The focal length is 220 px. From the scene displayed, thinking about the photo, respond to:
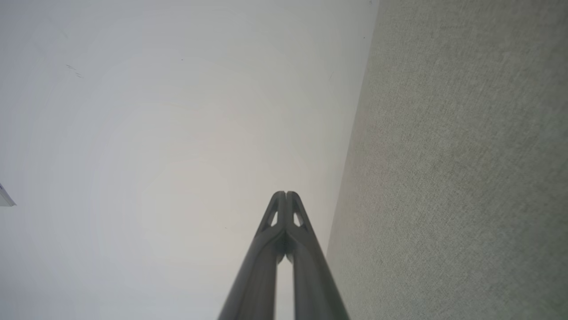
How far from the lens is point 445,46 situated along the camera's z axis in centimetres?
16.2

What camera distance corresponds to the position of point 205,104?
1.549 ft

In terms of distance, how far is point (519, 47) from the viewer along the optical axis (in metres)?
0.109

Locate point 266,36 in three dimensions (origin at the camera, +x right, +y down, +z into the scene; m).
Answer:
(-0.034, -0.243, 0.427)

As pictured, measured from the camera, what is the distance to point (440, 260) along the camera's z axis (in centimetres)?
16.7

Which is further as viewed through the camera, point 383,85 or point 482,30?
point 383,85

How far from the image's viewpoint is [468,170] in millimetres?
143

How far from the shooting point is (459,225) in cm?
15.1

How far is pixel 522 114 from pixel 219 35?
1.497 feet

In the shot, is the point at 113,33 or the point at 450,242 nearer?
the point at 450,242

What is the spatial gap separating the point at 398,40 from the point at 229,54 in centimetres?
31.6

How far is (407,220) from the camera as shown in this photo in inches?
8.26

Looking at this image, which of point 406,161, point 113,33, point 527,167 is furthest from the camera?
point 113,33

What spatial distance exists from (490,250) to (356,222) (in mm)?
234

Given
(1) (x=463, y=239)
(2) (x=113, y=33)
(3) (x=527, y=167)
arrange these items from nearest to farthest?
(3) (x=527, y=167) < (1) (x=463, y=239) < (2) (x=113, y=33)

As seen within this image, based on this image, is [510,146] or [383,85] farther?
[383,85]

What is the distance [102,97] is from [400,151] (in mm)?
558

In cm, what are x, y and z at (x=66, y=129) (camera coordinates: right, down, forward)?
(-47.6, -6.9, 46.4)

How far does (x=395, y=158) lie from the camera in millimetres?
234

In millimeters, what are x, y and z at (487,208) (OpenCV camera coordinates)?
(125, 29, 130)

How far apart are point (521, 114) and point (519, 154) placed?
0.070 feet

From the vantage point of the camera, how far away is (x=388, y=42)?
266mm

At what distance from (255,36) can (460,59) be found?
371 millimetres
